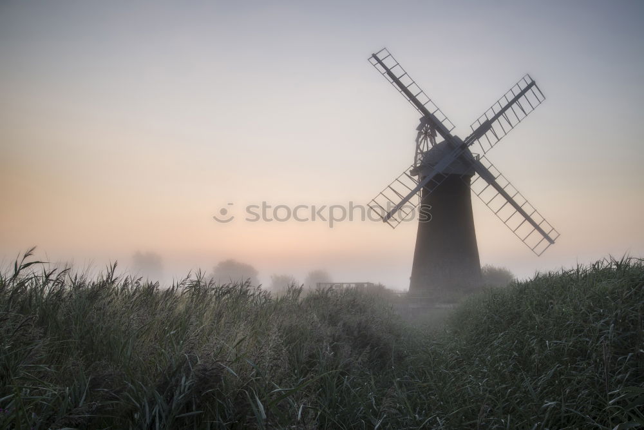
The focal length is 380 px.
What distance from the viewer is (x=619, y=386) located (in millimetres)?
3771

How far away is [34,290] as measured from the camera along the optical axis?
4.20 m

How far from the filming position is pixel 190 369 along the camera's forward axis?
3.07m

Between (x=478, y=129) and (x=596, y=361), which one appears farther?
(x=478, y=129)

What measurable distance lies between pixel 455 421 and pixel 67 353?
3812mm

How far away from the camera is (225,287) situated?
689 cm

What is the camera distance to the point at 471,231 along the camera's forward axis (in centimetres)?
1941

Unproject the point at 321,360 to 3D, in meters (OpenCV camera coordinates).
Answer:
(-0.01, 1.78, 4.71)

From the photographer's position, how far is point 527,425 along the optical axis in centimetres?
362

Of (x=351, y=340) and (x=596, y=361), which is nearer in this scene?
(x=596, y=361)

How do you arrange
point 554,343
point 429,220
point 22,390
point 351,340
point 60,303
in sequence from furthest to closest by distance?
point 429,220 → point 351,340 → point 554,343 → point 60,303 → point 22,390

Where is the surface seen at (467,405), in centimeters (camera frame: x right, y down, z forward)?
(157, 206, 414)

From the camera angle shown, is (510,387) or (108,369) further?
(510,387)

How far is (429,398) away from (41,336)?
4.27m

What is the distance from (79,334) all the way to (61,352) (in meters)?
0.21

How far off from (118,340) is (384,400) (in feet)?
8.70

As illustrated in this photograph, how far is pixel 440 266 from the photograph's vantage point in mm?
18844

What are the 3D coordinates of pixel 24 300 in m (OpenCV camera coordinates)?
(-3.08, 0.88, 3.97)

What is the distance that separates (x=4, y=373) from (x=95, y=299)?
4.86 feet

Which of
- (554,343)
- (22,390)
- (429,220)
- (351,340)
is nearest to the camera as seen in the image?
(22,390)

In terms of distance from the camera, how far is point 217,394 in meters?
3.07

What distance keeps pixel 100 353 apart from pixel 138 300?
1.32 m

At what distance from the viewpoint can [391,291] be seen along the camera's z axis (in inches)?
817
